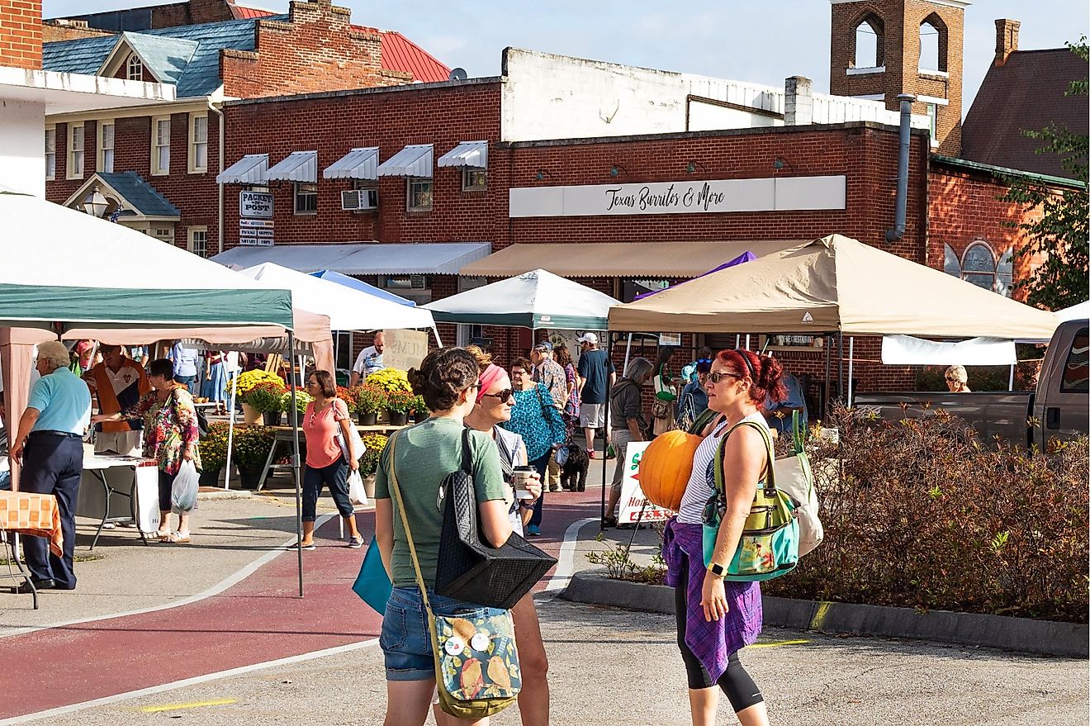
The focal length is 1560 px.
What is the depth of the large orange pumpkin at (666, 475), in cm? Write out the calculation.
Edge pixels: (679, 429), (653, 504)
Real span ≈ 32.4 cm
Apparent span = √((679 - 653)² + (504 - 429)²) = 79 px
Depth = focal length × real span / apparent span = 1560 × 32.4 / 79 = 639.8 cm
